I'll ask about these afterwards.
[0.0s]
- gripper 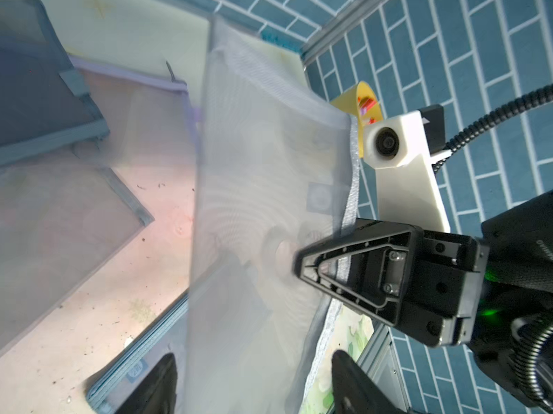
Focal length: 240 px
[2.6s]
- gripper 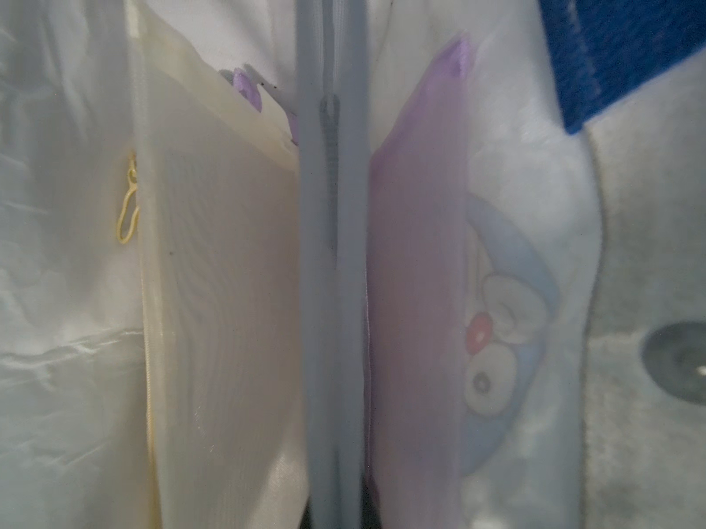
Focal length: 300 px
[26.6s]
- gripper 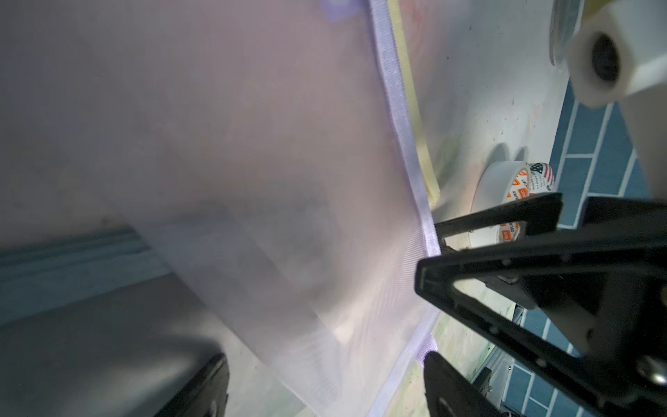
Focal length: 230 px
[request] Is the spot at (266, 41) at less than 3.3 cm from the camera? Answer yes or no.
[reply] No.
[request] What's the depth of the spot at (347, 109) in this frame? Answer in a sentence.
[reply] From where the picture was taken, the spot at (347, 109) is about 10.4 cm away.
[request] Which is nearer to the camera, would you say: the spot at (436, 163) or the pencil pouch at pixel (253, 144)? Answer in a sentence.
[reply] Between the spot at (436, 163) and the pencil pouch at pixel (253, 144), the one more in the foreground is the pencil pouch at pixel (253, 144).
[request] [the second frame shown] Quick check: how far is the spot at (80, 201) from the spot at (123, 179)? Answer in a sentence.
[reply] The spot at (123, 179) lies at a distance from the spot at (80, 201) of about 2.3 cm.
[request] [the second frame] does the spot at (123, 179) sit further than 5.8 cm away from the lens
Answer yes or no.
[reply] Yes.
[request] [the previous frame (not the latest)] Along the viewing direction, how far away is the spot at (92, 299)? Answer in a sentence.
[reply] The range from the camera to the spot at (92, 299) is 13.5 cm.
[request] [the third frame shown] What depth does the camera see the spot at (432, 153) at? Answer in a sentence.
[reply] The range from the camera to the spot at (432, 153) is 15.9 cm.
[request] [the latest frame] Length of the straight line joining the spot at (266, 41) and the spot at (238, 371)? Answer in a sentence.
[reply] Between the spot at (266, 41) and the spot at (238, 371), the distance is 12.0 cm.
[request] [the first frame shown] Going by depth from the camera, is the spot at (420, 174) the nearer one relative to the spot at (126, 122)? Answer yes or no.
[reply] Yes.
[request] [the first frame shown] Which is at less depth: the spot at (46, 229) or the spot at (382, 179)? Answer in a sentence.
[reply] Of the spot at (46, 229) and the spot at (382, 179), nearest the camera position is the spot at (382, 179).
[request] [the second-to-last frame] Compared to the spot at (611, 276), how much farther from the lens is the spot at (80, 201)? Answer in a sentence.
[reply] Along the optical axis, the spot at (80, 201) is offset behind the spot at (611, 276) by 5.3 cm.
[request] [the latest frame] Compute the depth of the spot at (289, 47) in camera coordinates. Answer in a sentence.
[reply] Along the camera's viewing axis, the spot at (289, 47) is 8.2 cm out.
